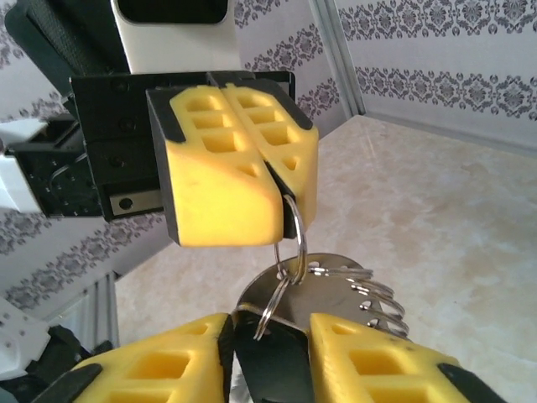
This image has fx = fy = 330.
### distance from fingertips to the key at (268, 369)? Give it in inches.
0.7 in.

